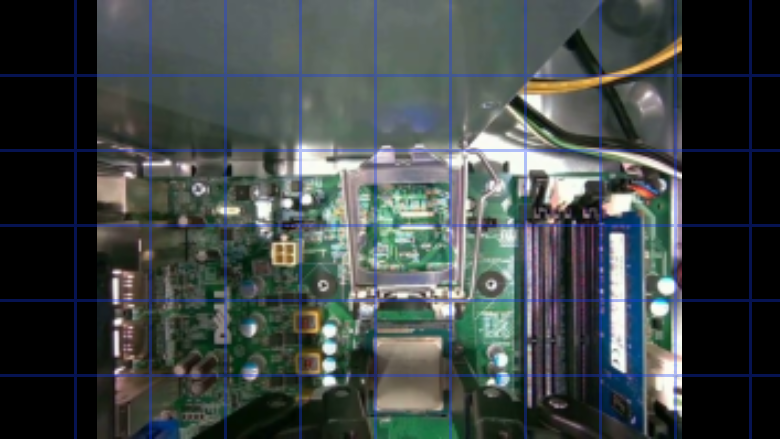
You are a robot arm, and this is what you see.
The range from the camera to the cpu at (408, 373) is 6.1 in.
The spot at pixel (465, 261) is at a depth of 6.4 in.
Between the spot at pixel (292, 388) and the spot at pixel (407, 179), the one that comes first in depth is the spot at pixel (407, 179).
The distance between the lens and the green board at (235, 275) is 6.5 in.
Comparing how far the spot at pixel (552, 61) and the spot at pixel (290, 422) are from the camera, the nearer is the spot at pixel (290, 422).
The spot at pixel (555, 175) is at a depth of 6.4 in.
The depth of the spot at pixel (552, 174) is 6.4 in.
